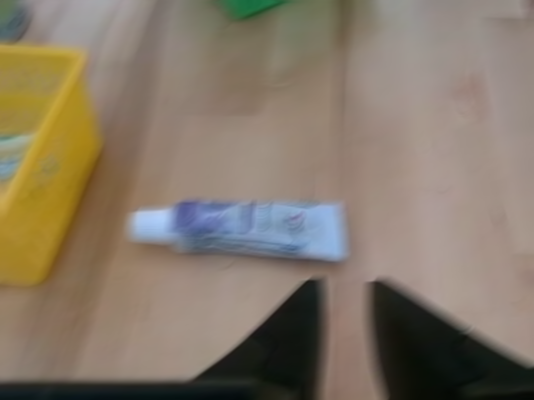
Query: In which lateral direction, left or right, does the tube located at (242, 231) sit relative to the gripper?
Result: left
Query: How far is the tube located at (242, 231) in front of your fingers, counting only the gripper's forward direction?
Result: about 8.9 cm
